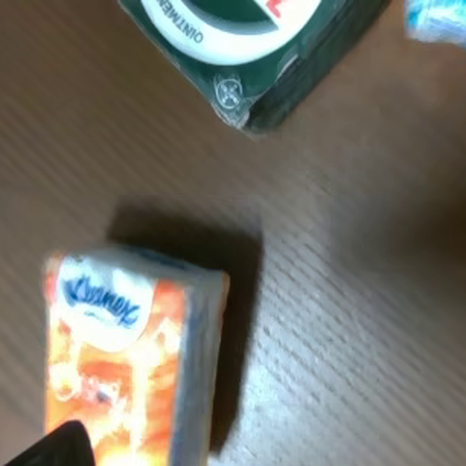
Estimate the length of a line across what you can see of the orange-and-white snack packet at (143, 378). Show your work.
Actual size ≈ 5.2 cm
Endpoints: (47, 367), (212, 387)
Size in the image = √((212 - 47)² + (387 - 367)²) = 166 px
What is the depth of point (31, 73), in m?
0.17
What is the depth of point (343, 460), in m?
0.16
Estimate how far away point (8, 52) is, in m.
0.17
